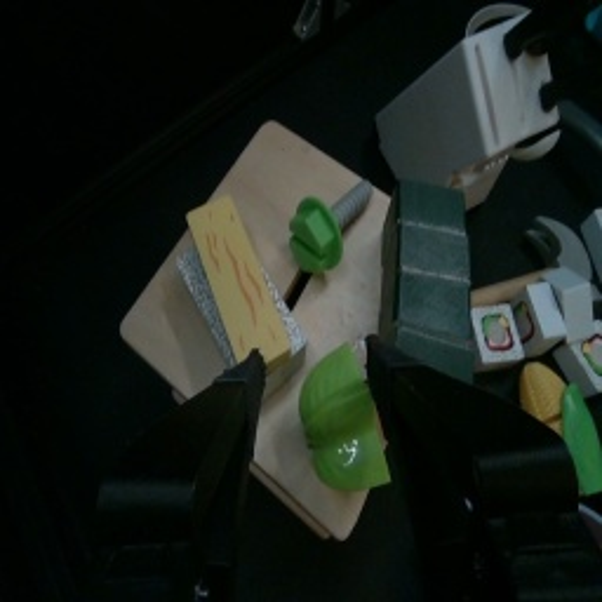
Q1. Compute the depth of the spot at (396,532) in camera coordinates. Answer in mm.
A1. 274 millimeters

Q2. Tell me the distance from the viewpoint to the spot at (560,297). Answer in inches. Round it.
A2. 12 inches

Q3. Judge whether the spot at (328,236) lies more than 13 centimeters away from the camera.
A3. yes

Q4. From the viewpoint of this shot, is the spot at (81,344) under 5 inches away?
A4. no

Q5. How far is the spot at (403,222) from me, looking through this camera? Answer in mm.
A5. 191 millimeters

